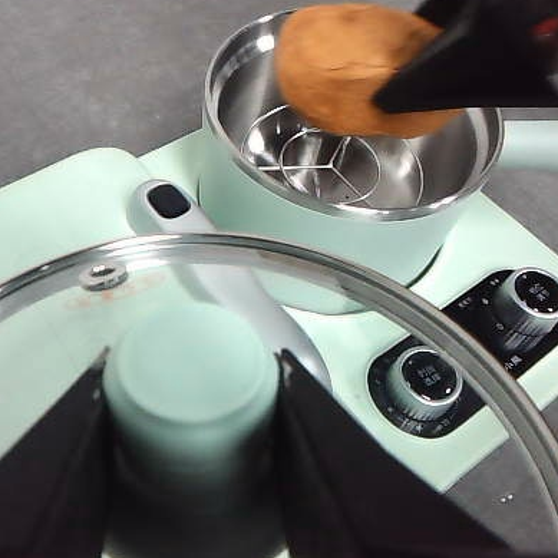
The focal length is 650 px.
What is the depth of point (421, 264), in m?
0.37
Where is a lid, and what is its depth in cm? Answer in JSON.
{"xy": [119, 304], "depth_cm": 32.6}
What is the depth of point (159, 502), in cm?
10.4
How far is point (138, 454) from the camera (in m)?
0.10
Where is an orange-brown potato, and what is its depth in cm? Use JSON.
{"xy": [336, 50], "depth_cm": 31.3}
